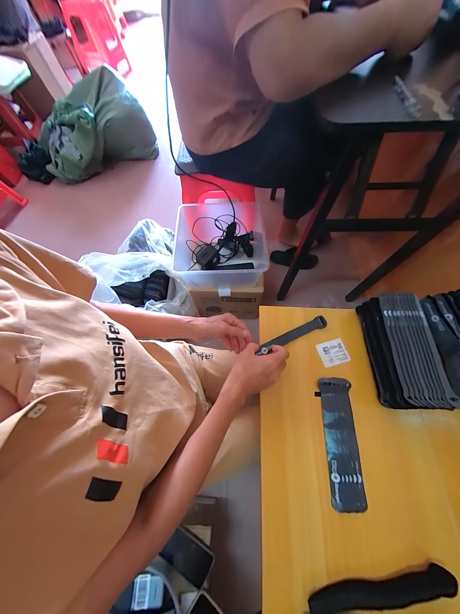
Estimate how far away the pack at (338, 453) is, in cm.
34.6
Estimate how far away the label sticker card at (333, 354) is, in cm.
41.5
